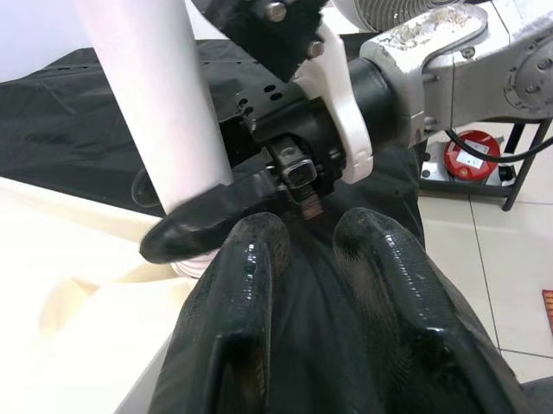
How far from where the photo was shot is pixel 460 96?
159 millimetres

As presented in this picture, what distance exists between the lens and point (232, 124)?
0.168m

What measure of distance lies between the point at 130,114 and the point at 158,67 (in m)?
0.024

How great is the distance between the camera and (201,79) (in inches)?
5.86

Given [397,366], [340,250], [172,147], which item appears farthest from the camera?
[172,147]

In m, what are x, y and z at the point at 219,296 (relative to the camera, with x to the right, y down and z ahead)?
(-0.011, 0.016, 0.062)

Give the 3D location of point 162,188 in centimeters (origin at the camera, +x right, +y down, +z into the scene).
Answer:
(-5.2, -0.8, 15.7)

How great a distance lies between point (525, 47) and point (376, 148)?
0.242 ft

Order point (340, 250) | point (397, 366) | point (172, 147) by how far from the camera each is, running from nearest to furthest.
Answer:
point (397, 366) < point (340, 250) < point (172, 147)

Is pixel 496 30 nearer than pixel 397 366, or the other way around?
pixel 397 366

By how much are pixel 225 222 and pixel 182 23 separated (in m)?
0.079

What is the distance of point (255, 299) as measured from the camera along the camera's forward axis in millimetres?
64

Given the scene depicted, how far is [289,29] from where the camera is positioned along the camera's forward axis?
11.0cm

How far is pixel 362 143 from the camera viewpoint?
15.0cm

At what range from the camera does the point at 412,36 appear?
0.153 metres

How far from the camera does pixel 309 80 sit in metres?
0.145

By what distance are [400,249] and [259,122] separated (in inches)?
3.78

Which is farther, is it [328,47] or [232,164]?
[232,164]

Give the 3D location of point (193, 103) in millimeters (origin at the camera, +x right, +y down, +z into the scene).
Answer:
(-36, -43, 146)

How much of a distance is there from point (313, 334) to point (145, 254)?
0.389 ft

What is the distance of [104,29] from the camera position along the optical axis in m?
0.126

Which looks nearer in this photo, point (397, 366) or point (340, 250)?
point (397, 366)
